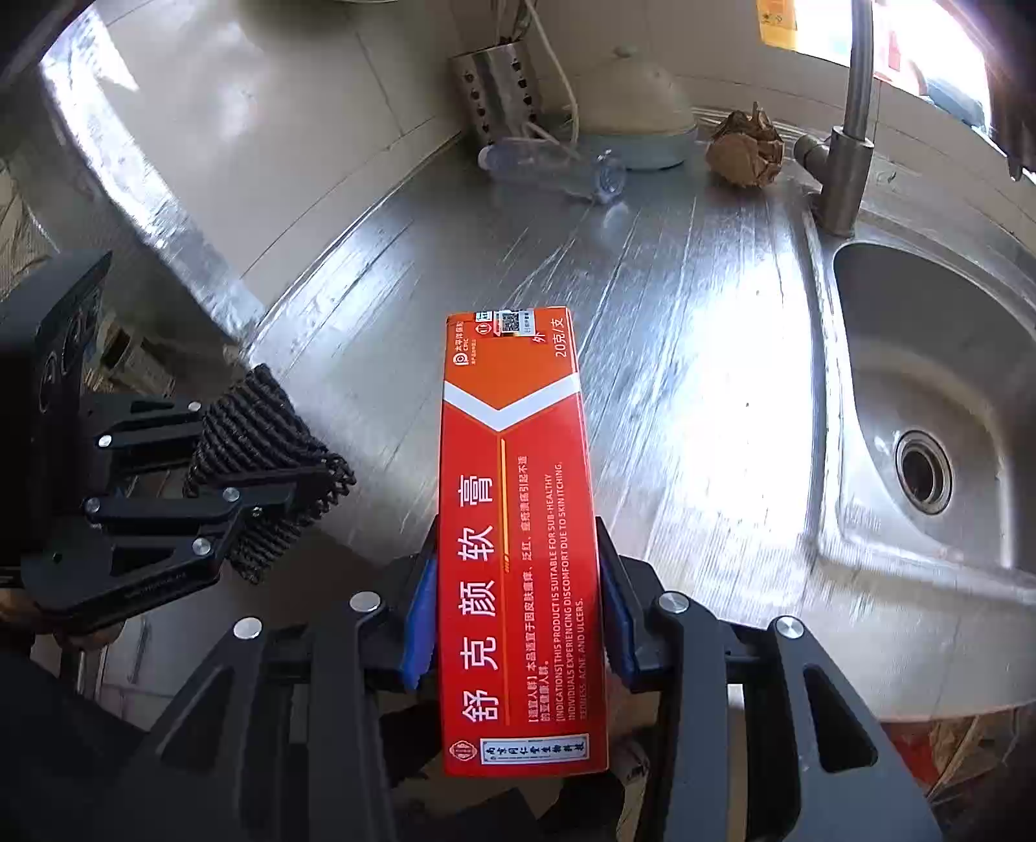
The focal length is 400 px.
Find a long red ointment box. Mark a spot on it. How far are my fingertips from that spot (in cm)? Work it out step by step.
Where the fingertips would meet: pixel (516, 542), depth: about 12.9 cm
Long red ointment box: pixel (518, 519), depth: about 9.9 cm
Forward = object depth - fingertip depth = 9.9 - 12.9 = -3.0 cm
Right of the fingertips: about 0.0 cm
Down from the fingertips: about -1.5 cm
Total distance = sqrt(forward^2 + right^2 + down^2) = sqrt((-3.0)^2 + 0.0^2 + (-1.5)^2) = 3.4 cm
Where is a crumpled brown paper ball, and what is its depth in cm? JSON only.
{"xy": [745, 153], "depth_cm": 26.8}
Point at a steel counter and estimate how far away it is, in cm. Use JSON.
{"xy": [680, 292], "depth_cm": 27.3}
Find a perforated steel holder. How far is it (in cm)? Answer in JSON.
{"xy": [499, 91], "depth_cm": 34.5}
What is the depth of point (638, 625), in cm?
7.3
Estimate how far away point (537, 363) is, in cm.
11.6
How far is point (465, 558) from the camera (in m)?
0.095
